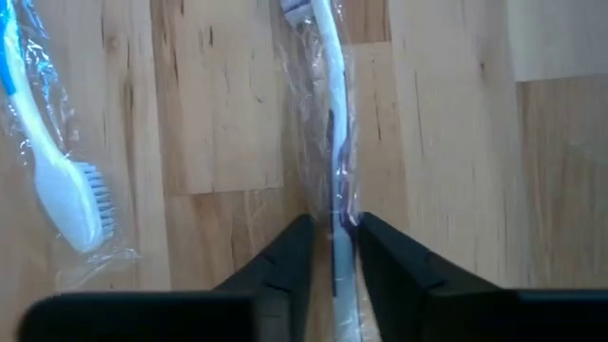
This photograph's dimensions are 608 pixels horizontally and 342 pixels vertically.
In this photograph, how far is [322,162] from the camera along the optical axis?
10.7cm

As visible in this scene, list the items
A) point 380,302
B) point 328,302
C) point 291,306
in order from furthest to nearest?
point 328,302, point 380,302, point 291,306

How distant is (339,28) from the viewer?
0.108m

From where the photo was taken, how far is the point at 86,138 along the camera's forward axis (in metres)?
0.106

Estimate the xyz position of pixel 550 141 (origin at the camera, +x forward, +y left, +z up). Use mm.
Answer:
(108, -85, 10)

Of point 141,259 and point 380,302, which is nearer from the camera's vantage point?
point 380,302

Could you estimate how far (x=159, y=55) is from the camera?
10.7cm

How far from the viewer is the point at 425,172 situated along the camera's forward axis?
10.7 centimetres

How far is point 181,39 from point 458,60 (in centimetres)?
9.8

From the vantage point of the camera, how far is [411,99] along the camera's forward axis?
0.108 metres

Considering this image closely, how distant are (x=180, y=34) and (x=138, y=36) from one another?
0.015 metres

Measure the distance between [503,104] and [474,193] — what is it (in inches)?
1.31

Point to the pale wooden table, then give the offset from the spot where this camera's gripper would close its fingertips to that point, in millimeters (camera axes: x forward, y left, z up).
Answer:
(446,142), offset (-2, -37, 28)

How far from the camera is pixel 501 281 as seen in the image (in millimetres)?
106

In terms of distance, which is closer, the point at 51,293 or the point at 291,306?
the point at 291,306

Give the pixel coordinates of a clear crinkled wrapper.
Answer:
(331, 104)

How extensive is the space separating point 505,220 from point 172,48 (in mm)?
131

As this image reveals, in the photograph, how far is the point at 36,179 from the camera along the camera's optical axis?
9.5 centimetres

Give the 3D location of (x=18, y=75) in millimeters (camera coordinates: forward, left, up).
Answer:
(97, 92, 30)
